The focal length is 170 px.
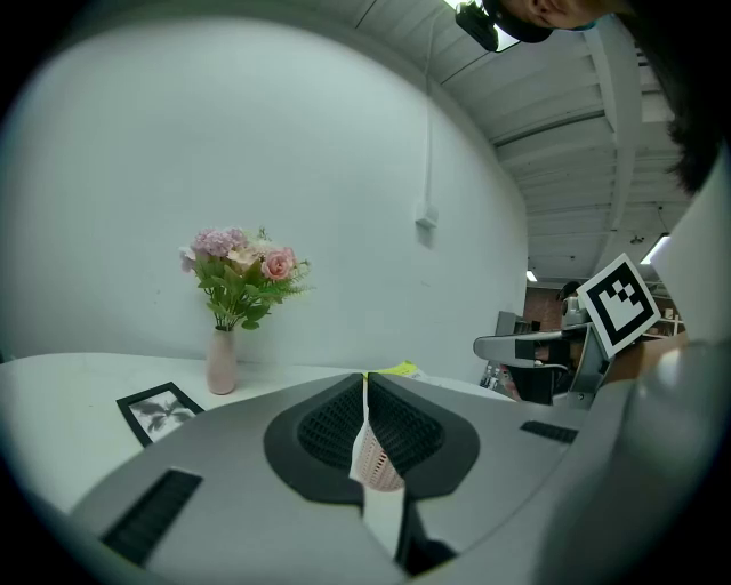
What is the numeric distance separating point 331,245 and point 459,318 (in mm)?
776

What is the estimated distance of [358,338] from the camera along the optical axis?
55.4 centimetres

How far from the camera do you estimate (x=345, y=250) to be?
511 mm

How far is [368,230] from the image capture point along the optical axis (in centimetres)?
54.6

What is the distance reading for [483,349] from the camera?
0.550 ft

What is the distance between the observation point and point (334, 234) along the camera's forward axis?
0.488 metres

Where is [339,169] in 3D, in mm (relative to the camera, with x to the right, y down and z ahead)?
(-83, -388, 478)

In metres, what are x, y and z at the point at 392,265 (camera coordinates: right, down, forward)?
(0.094, -0.093, 0.605)

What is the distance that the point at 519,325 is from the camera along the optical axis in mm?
1226

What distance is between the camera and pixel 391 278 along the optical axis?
1.987 feet

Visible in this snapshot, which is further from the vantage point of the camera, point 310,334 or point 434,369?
point 434,369

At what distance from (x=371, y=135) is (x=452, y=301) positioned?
2.700 feet

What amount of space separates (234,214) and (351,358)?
537 millimetres

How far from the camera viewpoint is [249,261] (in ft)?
0.797

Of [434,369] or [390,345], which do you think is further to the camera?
[434,369]

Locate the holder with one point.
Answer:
(376, 456)

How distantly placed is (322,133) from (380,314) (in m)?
0.645

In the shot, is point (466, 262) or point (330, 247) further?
point (466, 262)
